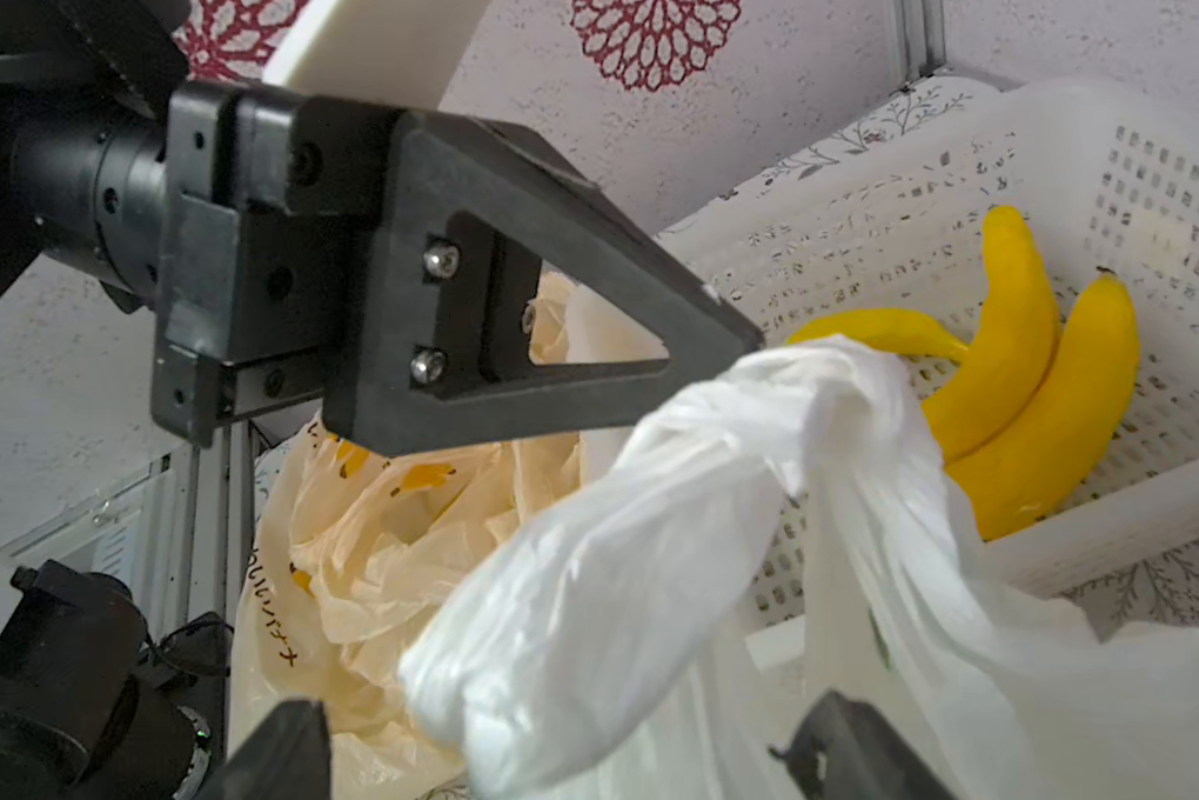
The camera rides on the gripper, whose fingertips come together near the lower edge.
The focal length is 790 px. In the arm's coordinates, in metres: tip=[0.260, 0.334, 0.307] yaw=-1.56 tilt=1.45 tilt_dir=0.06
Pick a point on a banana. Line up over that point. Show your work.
Banana: at (1002, 371)
Where the gripper would land: (578, 750)
Offset right in the image ≈ 0.146 m
Offset up in the image ≈ 0.256 m
Image right, in the arm's axes = (cos(yaw), sin(yaw)) = (cos(-1.56), sin(-1.56)) = (0.011, -1.000)
Image up, in the arm's axes = (-sin(yaw), cos(yaw)) = (1.000, 0.011)
Move = offset right × image right + offset up × image up = 0.146 × (0.011, -1.000) + 0.256 × (1.000, 0.011) = (0.258, -0.143) m
Goal = tip + move = (0.260, 0.334) + (0.258, -0.143) = (0.518, 0.191) m
Distance to move = √(0.258² + (-0.143)²) = 0.295 m
Lined up to begin with (within 0.02 m)? 0.295 ≥ 0.02, so no
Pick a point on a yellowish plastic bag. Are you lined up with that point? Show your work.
Yellowish plastic bag: at (375, 533)
Where the gripper would land: (578, 750)
Offset right in the image ≈ -0.177 m
Offset up in the image ≈ 0.224 m
Image right, in the arm's axes = (cos(yaw), sin(yaw)) = (cos(-1.56), sin(-1.56)) = (0.011, -1.000)
Image up, in the arm's axes = (-sin(yaw), cos(yaw)) = (1.000, 0.011)
Move = offset right × image right + offset up × image up = -0.177 × (0.011, -1.000) + 0.224 × (1.000, 0.011) = (0.222, 0.179) m
Goal = tip + move = (0.260, 0.334) + (0.222, 0.179) = (0.482, 0.513) m
Distance to move = √(0.222² + 0.179²) = 0.285 m
Lined up (within 0.02 m)? 0.285 ≥ 0.02, so no
